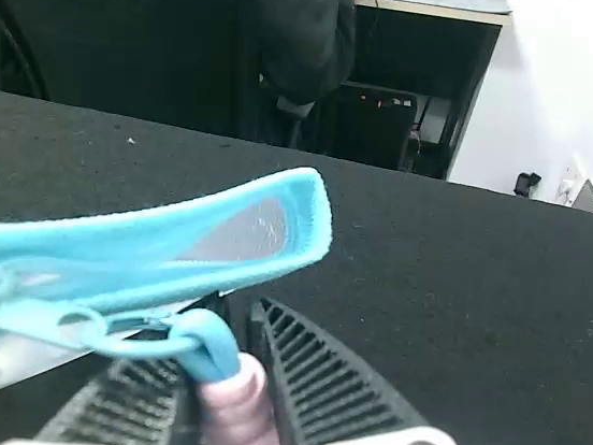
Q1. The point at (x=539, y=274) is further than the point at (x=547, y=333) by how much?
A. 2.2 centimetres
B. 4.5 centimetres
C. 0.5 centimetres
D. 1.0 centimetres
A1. B

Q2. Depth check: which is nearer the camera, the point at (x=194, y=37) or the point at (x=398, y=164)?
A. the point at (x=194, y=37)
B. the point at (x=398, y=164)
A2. A

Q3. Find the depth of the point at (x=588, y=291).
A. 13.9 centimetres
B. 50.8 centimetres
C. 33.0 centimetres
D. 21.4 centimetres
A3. C

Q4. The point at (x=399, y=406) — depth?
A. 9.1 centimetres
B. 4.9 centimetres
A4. A

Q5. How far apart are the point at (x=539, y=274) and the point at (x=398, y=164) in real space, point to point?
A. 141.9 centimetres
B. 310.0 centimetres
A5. A

